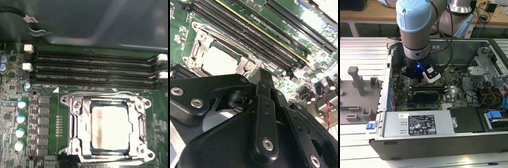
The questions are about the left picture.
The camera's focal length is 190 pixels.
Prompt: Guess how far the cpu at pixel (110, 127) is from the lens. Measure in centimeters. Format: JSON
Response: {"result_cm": 19.9}

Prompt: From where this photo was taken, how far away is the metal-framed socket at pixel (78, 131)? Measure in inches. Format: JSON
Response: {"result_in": 7.6}

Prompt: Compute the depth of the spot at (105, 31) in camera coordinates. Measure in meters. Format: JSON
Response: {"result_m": 0.196}

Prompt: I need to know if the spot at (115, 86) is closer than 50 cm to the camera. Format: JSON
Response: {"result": true}

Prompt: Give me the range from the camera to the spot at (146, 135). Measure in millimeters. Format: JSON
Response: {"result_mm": 216}

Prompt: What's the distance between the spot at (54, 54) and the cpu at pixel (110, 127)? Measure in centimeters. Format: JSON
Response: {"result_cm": 10.0}

